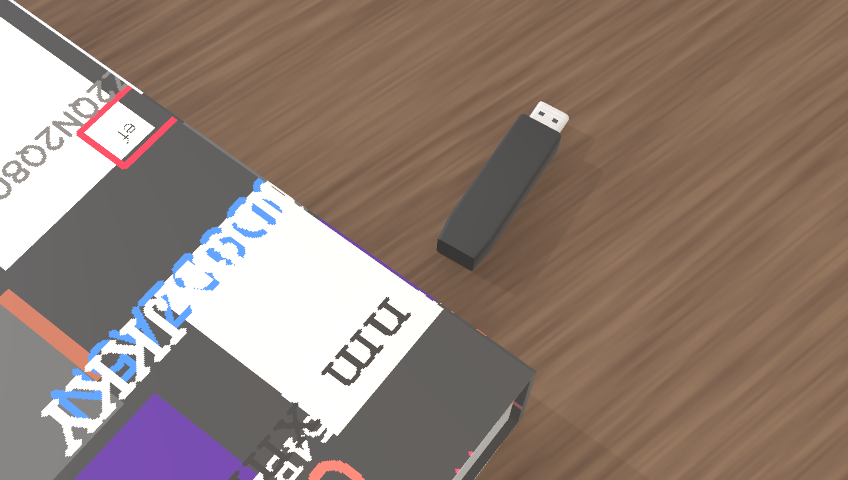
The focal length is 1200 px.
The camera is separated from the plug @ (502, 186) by 27.1 centimetres.
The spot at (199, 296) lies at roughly 23.5 centimetres from the camera.
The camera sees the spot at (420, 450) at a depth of 22.2 centimetres.
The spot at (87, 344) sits 23.0 centimetres from the camera.
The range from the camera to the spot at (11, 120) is 25.2 centimetres.
